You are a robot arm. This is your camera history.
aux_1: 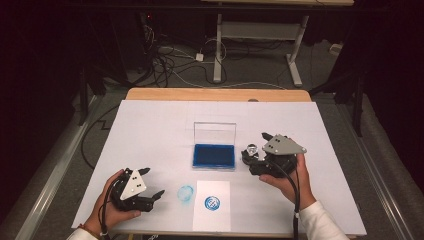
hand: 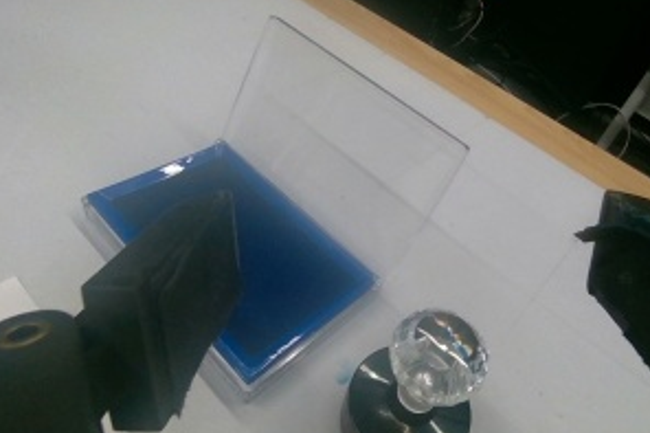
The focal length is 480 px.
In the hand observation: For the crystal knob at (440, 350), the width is 33 mm.
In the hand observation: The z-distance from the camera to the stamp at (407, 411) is 186 mm.
